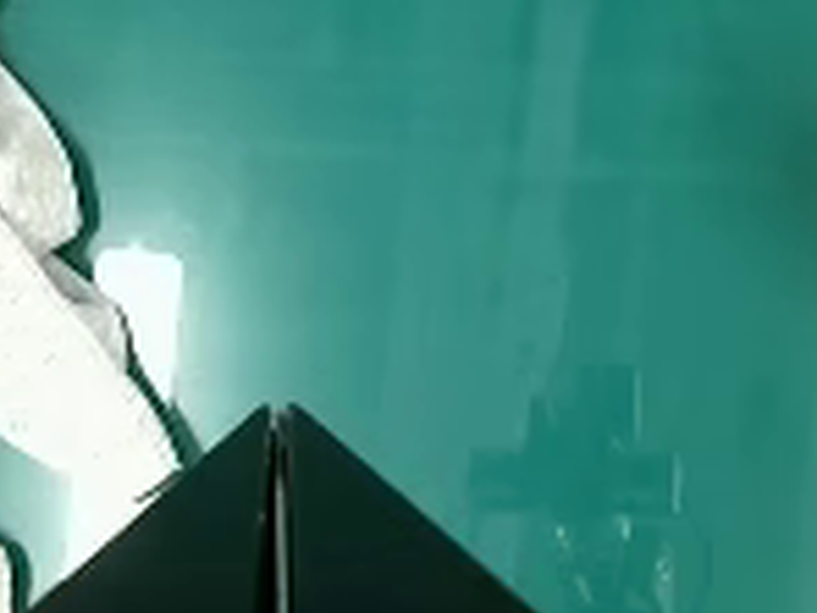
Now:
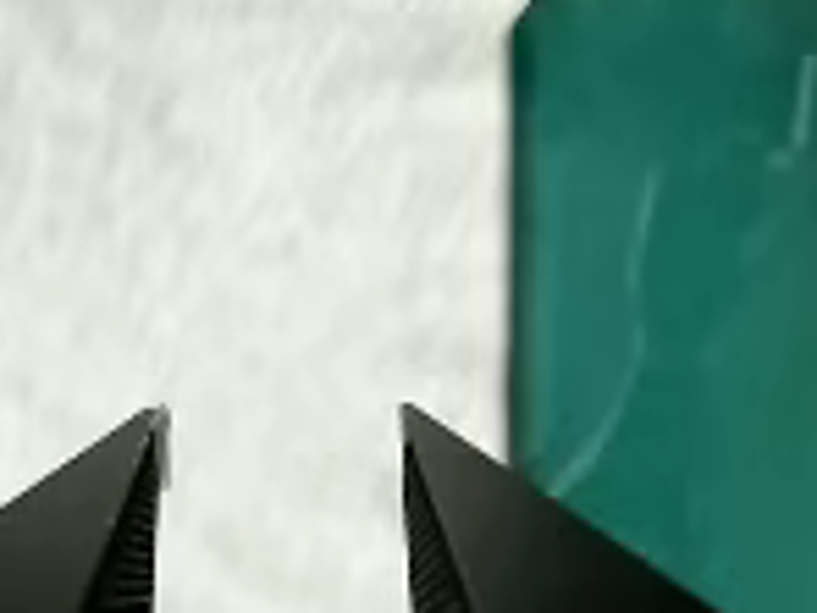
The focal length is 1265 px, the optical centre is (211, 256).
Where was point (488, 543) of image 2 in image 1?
on the gripper
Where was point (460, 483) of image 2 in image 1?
on the gripper
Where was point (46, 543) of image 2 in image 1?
on the gripper
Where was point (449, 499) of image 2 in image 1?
on the gripper
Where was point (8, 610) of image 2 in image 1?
on the gripper
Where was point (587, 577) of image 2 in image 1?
on the gripper
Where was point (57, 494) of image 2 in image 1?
on the gripper
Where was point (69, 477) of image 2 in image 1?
on the gripper
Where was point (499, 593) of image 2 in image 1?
on the gripper
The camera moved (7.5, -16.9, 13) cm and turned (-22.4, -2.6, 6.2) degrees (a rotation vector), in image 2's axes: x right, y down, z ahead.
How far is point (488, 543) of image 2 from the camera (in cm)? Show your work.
Match in image 1: it moves with the camera, so can't triangulate
Estimated depth ≈ 13.6 cm
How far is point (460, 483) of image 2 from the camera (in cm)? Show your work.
Match in image 1: it moves with the camera, so can't triangulate
Estimated depth ≈ 14.8 cm
